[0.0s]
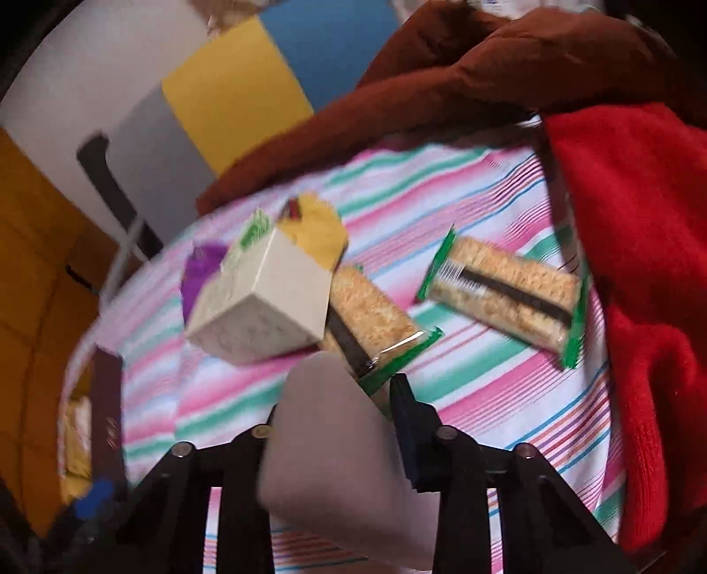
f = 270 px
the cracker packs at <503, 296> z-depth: 14.0 cm
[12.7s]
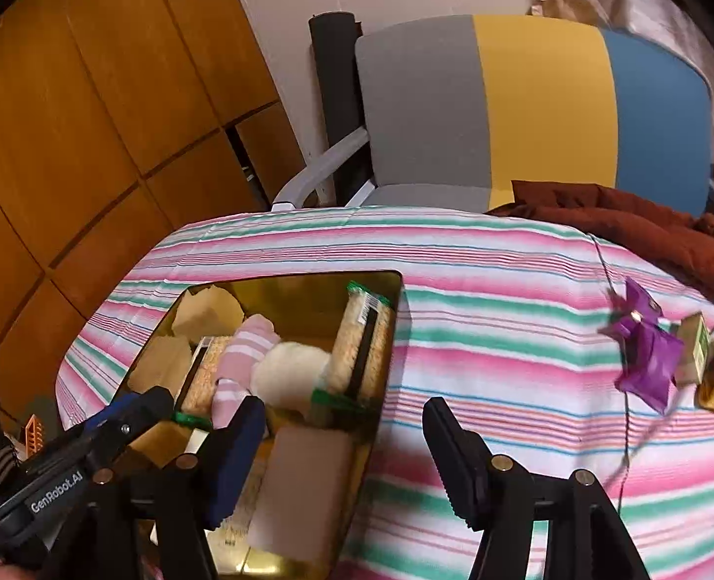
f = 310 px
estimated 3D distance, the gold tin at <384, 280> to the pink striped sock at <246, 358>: 13.3 cm
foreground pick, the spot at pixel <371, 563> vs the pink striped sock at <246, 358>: the spot at pixel <371, 563>
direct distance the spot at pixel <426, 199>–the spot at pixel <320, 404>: 74.0 cm
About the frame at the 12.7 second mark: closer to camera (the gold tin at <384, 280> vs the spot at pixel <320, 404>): the spot at pixel <320, 404>
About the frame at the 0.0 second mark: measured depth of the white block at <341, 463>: 7.0 cm
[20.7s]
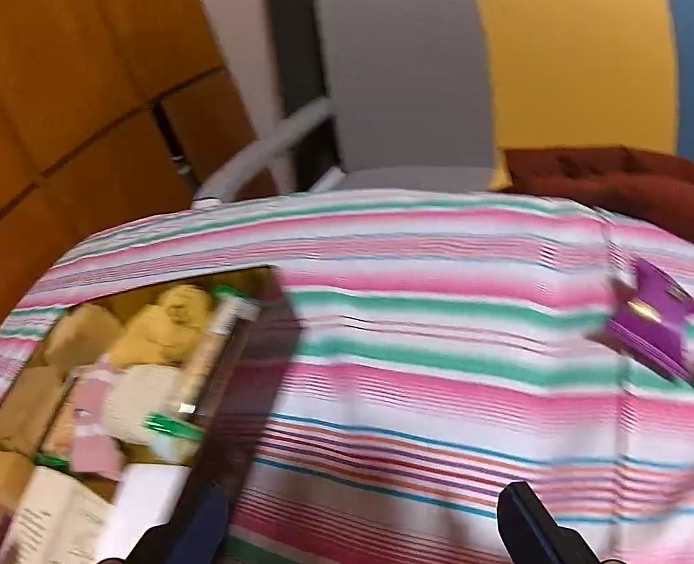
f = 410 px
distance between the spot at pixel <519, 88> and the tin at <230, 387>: 78.2 cm
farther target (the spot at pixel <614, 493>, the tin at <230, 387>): the tin at <230, 387>
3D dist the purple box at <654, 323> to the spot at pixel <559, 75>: 68.3 cm
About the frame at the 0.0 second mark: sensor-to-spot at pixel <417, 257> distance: 19.6 cm
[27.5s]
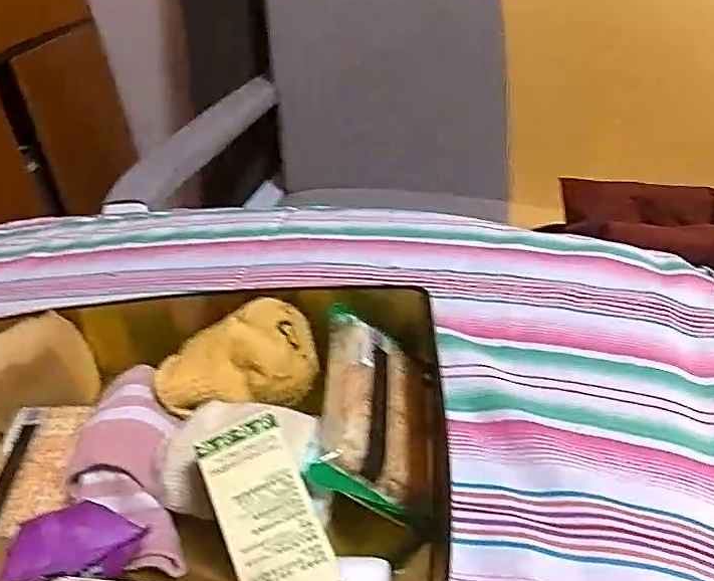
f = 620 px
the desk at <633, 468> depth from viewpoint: 26.6 cm
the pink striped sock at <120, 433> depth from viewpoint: 24.5 cm
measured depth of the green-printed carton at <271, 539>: 17.5 cm
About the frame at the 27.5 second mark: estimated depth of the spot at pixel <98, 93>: 129.0 cm
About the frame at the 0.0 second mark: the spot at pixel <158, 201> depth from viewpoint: 75.1 cm
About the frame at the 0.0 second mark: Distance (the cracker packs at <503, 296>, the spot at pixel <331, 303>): 10.8 cm
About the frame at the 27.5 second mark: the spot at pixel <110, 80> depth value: 133.3 cm
